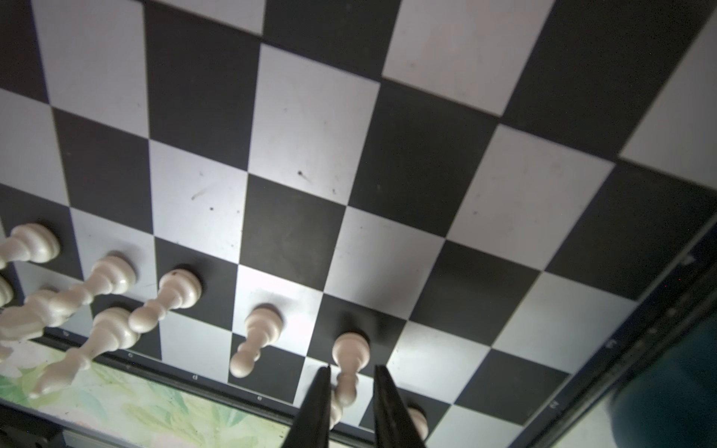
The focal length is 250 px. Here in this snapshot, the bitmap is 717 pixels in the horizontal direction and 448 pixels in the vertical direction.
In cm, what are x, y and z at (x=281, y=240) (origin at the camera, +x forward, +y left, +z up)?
(9.5, 2.7, -0.1)

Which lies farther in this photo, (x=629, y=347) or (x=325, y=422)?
(x=629, y=347)

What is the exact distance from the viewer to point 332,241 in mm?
92

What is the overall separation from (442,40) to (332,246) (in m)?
0.067

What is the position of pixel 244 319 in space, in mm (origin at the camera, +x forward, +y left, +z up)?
(112, 47, -34)

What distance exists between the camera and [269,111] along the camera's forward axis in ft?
0.257

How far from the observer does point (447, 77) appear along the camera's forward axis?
70 millimetres

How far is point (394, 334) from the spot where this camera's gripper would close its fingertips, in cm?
2.5

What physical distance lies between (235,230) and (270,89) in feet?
0.158

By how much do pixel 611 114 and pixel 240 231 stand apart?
0.394 feet

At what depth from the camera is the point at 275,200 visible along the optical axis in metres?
0.089

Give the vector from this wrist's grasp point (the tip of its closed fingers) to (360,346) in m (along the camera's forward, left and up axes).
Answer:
(0.010, -0.005, 0.008)

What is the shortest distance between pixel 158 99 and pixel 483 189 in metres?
0.108

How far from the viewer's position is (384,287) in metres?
0.097

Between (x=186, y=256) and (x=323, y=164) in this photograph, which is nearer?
(x=323, y=164)

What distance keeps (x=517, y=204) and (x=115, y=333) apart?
17.1cm

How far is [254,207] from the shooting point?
9.1 cm

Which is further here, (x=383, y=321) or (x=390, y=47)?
(x=383, y=321)

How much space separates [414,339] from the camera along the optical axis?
0.105 metres

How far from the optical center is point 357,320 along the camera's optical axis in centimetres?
10.5

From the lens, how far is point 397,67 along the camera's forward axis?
0.230ft

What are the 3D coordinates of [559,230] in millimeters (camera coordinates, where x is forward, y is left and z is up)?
(82, -68, 2)

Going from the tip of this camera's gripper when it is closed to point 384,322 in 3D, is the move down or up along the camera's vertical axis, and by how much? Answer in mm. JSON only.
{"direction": "up", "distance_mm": 18}

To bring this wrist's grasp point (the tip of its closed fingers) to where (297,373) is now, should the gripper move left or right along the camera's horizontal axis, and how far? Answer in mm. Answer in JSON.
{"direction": "left", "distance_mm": 25}
